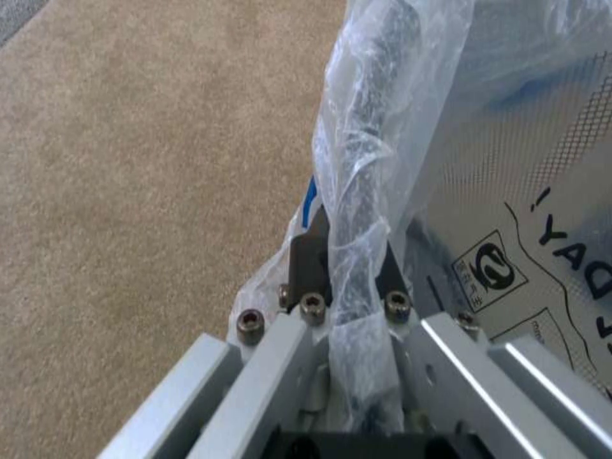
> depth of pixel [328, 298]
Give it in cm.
10.5 cm
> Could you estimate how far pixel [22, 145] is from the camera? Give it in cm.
34.2 cm
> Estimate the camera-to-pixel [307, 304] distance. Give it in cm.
10.1 cm
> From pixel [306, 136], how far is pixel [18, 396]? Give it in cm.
35.2 cm
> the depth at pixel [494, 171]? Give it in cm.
17.7 cm
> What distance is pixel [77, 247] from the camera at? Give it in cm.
30.7 cm
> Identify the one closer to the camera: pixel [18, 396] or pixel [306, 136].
pixel [18, 396]
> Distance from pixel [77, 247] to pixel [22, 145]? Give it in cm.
12.7 cm
